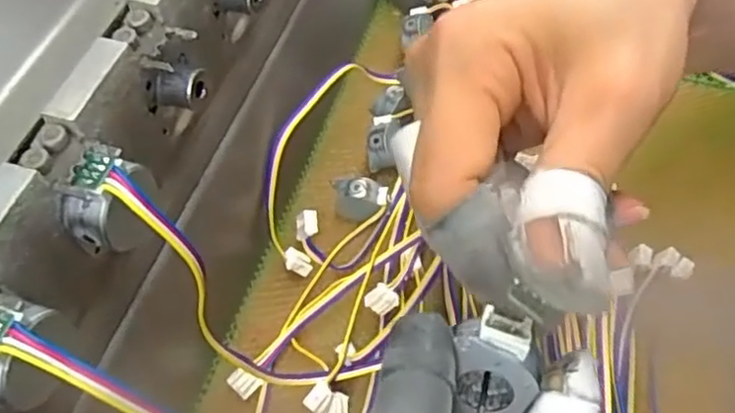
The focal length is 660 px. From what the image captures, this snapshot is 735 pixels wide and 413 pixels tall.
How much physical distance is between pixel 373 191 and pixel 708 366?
7.13 inches

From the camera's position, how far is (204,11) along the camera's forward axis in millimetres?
218

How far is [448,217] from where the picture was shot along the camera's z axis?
14.8 centimetres

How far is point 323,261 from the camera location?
12.81 inches

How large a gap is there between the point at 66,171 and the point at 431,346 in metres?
0.100

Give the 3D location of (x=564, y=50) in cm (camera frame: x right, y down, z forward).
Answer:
(4.8, -3.8, 16.0)

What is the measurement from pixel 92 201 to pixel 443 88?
92mm

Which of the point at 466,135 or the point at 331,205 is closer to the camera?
the point at 466,135

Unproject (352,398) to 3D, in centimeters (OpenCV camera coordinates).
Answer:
(-0.7, 8.6, 29.5)

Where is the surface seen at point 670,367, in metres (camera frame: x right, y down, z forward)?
(0.144, 0.076, 0.313)

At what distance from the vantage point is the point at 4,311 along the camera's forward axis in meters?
0.146

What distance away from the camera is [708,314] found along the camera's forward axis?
330 mm

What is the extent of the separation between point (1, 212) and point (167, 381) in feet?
0.527

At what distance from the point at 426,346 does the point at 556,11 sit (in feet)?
0.292

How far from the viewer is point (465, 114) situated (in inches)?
5.99

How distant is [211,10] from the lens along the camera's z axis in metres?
0.221

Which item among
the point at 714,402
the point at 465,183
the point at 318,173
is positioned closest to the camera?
the point at 465,183

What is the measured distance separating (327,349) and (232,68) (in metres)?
0.140

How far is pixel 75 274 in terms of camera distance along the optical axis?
0.600 ft

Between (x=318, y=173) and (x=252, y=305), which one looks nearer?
(x=252, y=305)

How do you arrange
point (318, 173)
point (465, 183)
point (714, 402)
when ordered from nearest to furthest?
point (465, 183)
point (714, 402)
point (318, 173)

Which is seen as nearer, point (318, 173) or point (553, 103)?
point (553, 103)

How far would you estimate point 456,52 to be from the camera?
0.157 m
